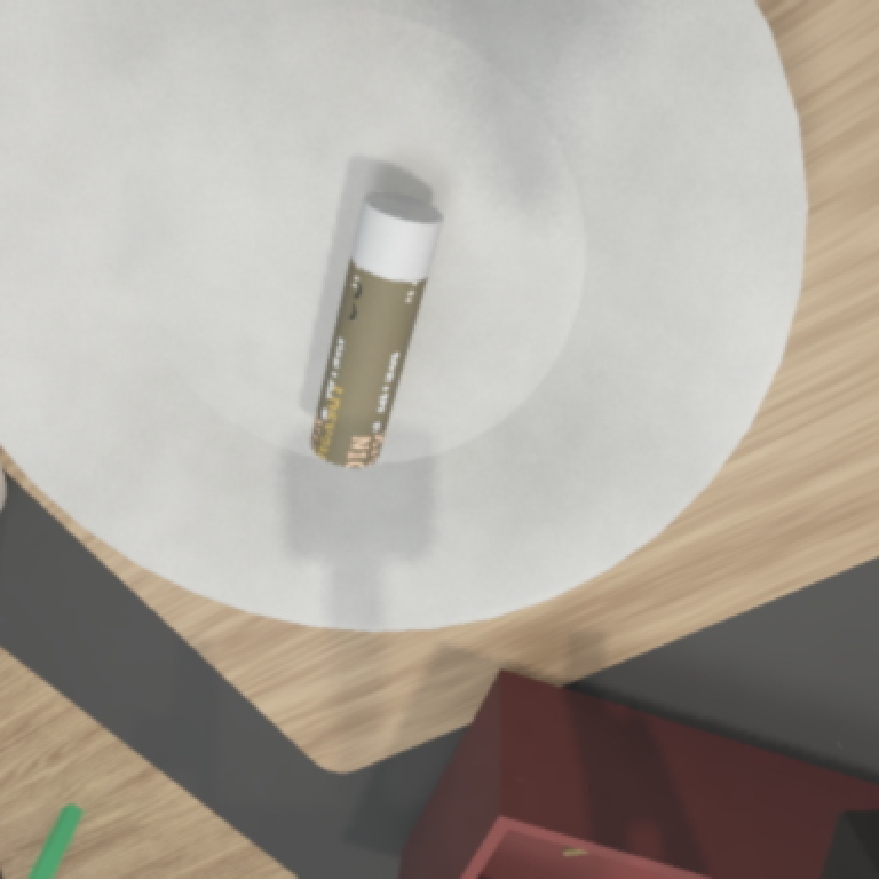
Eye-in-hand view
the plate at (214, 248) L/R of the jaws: left
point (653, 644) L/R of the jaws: right
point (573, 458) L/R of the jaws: right
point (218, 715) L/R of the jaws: left
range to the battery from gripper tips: 118 mm
